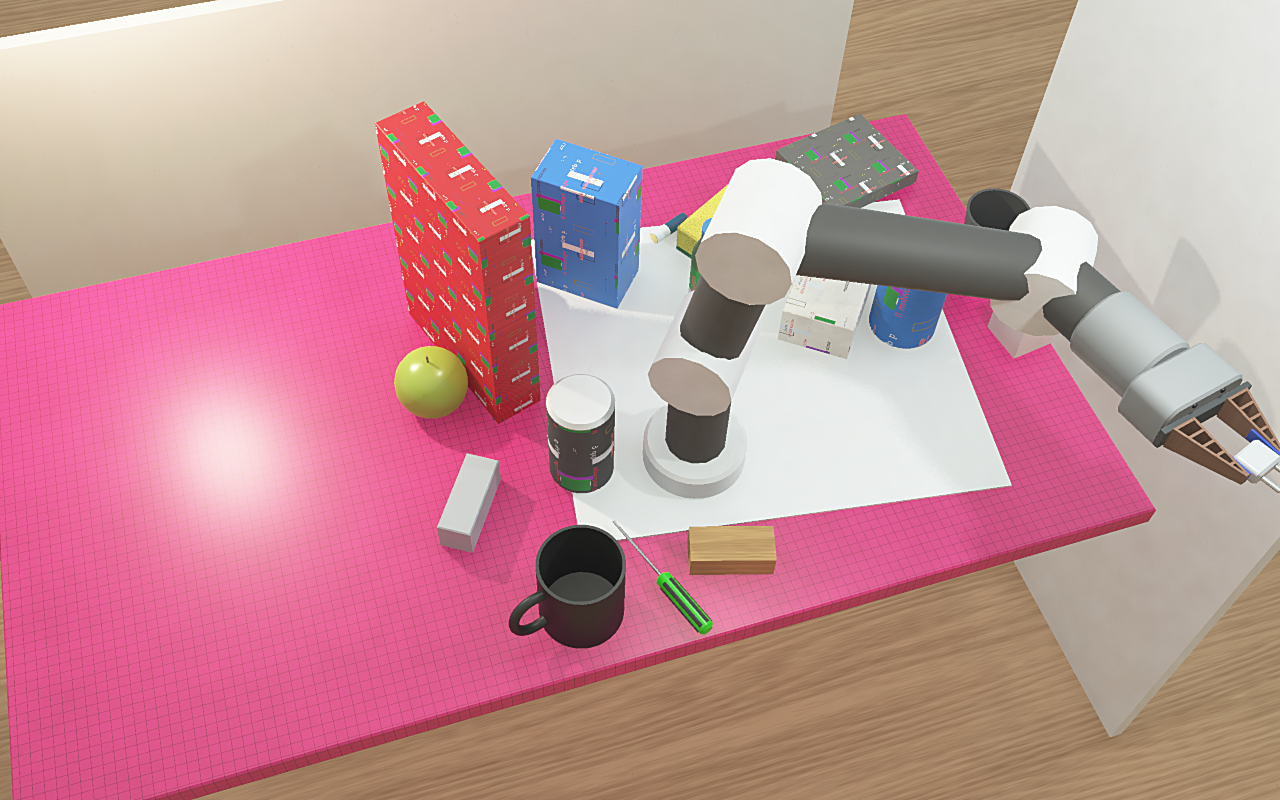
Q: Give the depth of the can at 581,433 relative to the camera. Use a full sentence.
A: The distance between the lens and the can at 581,433 is 125 centimetres.
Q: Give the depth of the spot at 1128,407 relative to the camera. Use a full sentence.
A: The distance between the lens and the spot at 1128,407 is 111 centimetres.
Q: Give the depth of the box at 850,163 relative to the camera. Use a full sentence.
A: The distance between the lens and the box at 850,163 is 160 centimetres.
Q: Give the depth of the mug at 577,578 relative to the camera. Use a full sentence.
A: The distance between the lens and the mug at 577,578 is 128 centimetres.
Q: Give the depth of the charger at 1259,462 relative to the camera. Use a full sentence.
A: The distance between the lens and the charger at 1259,462 is 107 centimetres.
